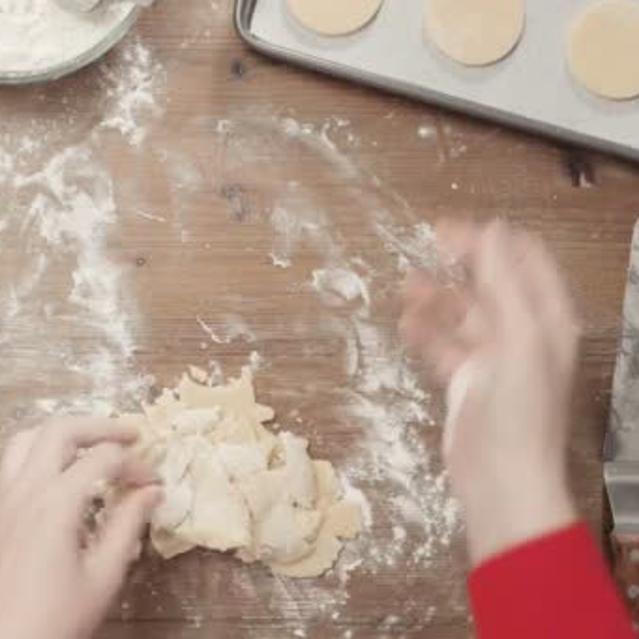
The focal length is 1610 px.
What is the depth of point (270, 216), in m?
1.00
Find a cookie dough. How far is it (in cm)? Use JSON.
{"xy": [240, 480], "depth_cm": 96.3}
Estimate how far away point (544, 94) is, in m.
1.00
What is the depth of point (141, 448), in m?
0.96
